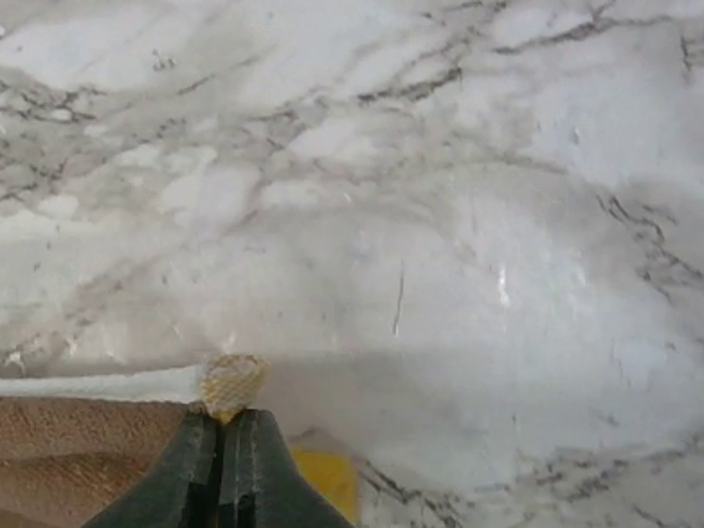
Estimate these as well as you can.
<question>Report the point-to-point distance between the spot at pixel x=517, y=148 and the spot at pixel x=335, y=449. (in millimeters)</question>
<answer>102 mm</answer>
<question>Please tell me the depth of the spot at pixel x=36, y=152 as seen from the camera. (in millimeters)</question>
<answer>244 mm</answer>
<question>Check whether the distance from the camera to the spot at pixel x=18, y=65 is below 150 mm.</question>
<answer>No</answer>
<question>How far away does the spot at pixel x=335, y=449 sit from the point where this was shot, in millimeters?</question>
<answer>229 mm</answer>
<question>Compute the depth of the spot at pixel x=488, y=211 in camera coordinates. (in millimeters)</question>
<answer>232 mm</answer>
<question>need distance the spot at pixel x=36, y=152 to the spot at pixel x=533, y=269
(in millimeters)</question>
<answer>157 mm</answer>
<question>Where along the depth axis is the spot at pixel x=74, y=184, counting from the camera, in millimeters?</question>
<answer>242 mm</answer>
